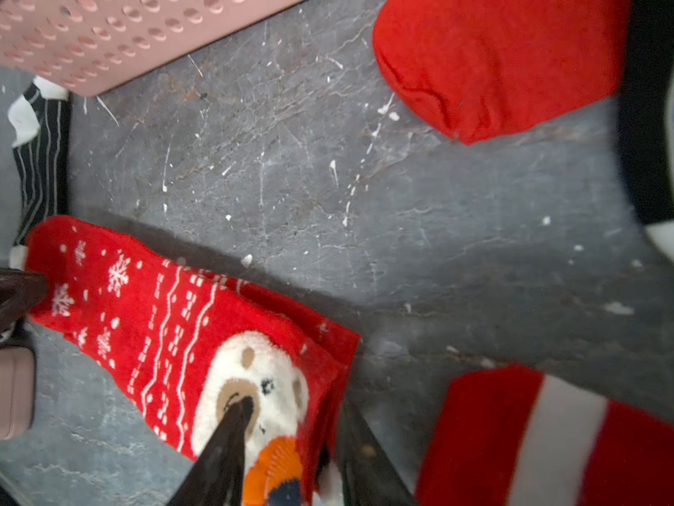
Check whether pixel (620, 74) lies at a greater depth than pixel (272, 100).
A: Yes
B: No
B: No
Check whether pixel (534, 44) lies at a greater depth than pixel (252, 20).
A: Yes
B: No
B: No
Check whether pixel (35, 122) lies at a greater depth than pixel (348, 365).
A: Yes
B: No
A: Yes
